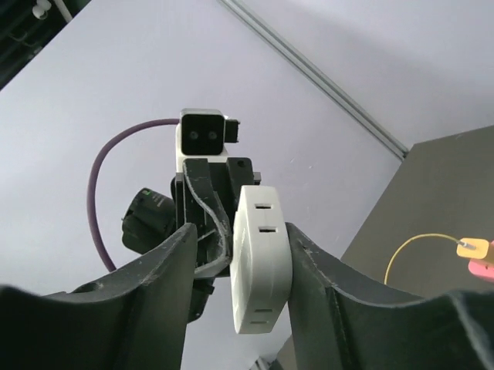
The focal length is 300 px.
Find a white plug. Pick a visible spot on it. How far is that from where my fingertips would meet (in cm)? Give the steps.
Where the fingertips would meet: pixel (239, 228), depth ≈ 14.9 cm
White plug: pixel (261, 262), depth ≈ 11.6 cm
Ahead = object depth - fingertip depth = 11.6 - 14.9 = -3.3 cm
Right of the fingertips ≈ 0.9 cm
Down from the fingertips ≈ 0.9 cm
Distance = √(ahead² + right² + down²) = √((-3.3)² + 0.9² + 0.9²) = 3.5 cm
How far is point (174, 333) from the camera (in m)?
0.099
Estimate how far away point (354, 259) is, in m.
0.754
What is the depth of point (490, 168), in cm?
58.0
